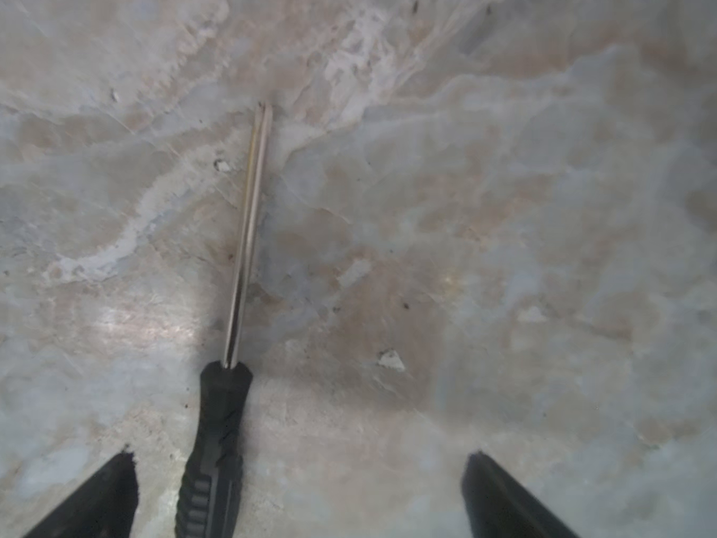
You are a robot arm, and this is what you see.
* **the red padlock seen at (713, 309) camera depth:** not in view
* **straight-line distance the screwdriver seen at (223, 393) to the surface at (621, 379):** 4.8 inches
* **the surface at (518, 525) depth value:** 3.0 inches
